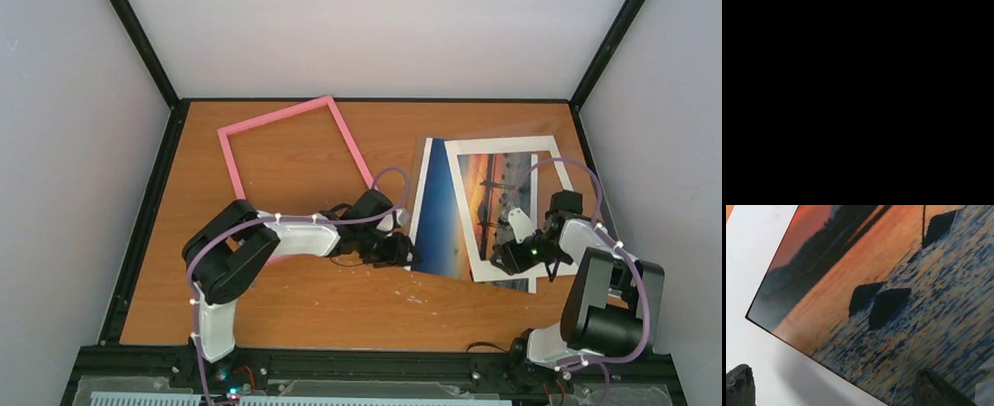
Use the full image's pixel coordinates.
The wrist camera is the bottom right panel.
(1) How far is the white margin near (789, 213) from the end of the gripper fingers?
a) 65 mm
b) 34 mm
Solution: a
